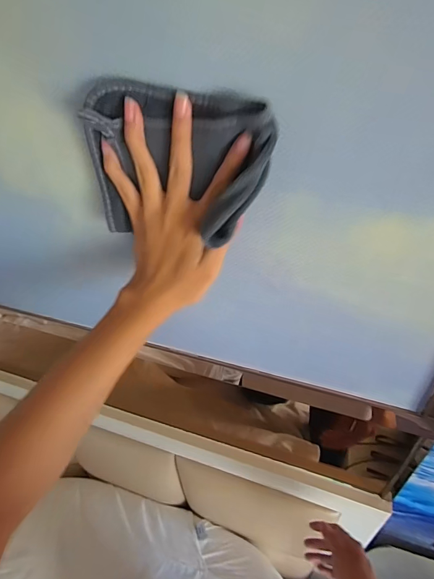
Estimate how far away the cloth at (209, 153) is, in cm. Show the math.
Opposite edges: (85, 140), (277, 140)
Real span: about 15.0 cm
Span in the image = 277 - 85 = 192 px
Focal length: about 360 px
Distance = focal length * real span / span in the image = 360 * 15.0 / 192 = 28.1 cm
